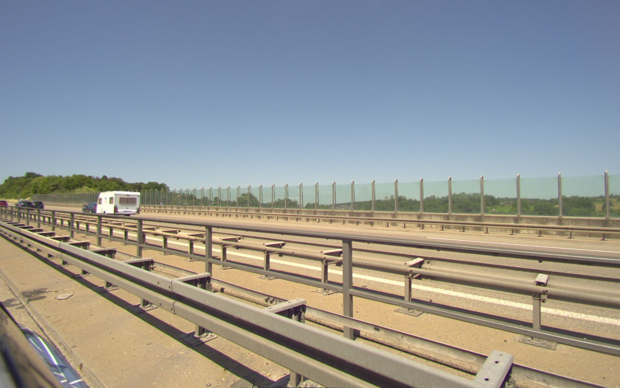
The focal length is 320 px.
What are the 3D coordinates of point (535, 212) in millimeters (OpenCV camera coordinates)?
(13611, 1147, 19002)

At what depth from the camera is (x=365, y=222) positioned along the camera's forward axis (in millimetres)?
26405

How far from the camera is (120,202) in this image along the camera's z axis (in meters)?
28.8

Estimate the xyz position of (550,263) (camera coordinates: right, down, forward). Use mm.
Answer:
(6869, 1921, 9016)

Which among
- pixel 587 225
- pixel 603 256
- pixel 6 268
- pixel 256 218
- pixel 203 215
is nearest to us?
pixel 6 268

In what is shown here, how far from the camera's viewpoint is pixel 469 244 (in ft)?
45.7

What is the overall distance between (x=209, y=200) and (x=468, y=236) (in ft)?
104

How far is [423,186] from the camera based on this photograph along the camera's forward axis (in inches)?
922

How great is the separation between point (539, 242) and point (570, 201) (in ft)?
13.9

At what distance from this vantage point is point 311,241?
13861 mm

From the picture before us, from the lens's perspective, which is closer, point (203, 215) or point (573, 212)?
point (573, 212)

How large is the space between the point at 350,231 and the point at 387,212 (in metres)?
5.19

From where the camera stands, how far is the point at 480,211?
823 inches

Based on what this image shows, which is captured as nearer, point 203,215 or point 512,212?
point 512,212

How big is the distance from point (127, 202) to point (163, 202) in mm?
24181

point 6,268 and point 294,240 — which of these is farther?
point 294,240

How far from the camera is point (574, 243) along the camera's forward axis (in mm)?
15443

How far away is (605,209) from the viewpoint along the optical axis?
17012mm

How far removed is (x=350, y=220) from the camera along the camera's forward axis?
25855 millimetres

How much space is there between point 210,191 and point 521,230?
33923 millimetres

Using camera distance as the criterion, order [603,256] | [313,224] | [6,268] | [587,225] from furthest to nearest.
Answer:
[313,224], [587,225], [603,256], [6,268]

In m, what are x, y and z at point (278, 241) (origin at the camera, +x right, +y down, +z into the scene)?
(-1.11, 1.95, 13.26)

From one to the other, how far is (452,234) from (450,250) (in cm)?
913
